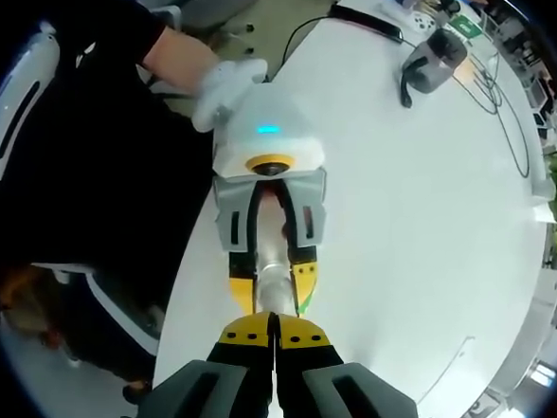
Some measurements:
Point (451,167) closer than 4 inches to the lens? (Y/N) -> N.
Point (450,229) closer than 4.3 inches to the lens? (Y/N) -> N.
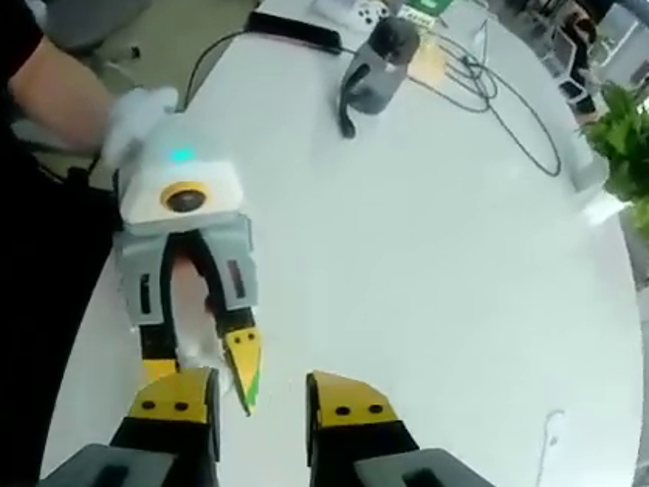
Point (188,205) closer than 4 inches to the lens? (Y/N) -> N.
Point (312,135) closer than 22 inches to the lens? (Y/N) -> Y.
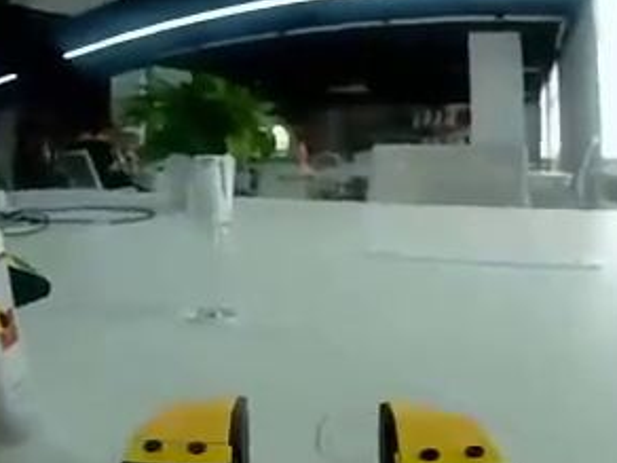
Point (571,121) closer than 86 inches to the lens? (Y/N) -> N.
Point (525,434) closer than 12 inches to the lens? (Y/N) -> Y.
